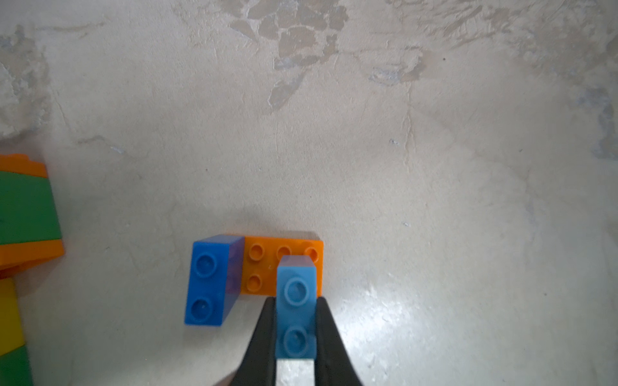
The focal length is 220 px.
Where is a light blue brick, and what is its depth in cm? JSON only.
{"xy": [297, 279], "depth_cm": 8.5}
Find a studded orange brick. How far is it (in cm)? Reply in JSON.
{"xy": [265, 250], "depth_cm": 12.7}
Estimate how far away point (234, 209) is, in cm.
13.9
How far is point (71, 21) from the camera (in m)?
0.15
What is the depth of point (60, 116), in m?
0.14
